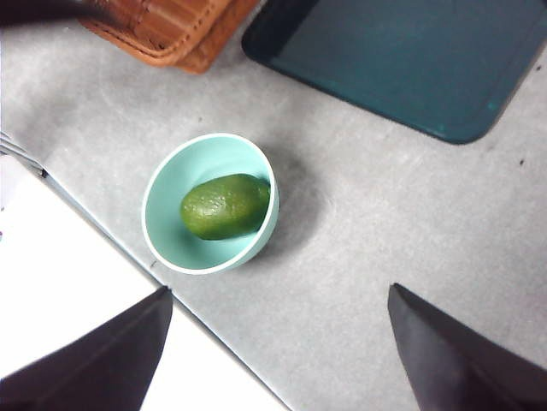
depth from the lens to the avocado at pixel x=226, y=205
30.8 cm
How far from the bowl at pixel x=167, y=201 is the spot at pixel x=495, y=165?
27.1 cm
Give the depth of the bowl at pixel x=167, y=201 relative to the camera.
34.2 cm
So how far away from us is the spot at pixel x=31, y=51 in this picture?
55.8 cm
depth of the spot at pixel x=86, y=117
47.3 cm
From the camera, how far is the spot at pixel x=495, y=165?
29.8 cm
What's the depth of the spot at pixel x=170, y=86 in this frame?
44.4 cm
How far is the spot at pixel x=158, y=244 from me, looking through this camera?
31.4 cm
